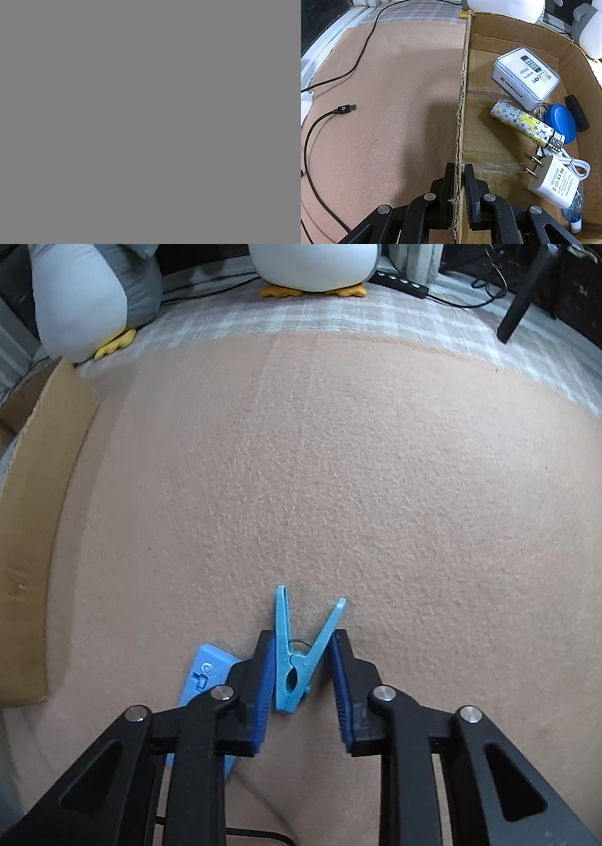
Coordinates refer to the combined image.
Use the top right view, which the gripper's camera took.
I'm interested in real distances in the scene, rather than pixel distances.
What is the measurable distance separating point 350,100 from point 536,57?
252 millimetres

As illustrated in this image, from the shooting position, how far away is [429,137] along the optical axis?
0.488 feet

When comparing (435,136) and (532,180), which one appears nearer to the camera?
(532,180)

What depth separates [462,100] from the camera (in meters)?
0.10

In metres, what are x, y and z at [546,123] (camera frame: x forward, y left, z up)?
(0.144, -0.106, -0.001)

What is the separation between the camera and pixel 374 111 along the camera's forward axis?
159mm

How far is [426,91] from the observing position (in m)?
0.17

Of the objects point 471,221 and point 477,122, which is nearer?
point 471,221

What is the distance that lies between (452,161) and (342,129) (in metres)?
0.14

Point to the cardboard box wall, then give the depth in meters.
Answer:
(463, 98), 0.098 meters

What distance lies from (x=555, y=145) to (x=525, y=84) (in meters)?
0.07

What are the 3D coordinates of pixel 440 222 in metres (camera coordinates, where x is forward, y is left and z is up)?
(0.064, 0.006, -0.051)

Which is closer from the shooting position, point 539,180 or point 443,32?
point 539,180

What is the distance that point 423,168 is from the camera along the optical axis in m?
0.14

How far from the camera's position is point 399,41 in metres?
0.21

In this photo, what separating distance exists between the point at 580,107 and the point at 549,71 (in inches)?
2.56

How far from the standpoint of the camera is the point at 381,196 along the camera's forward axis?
4.79 inches

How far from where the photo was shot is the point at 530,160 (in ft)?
0.45
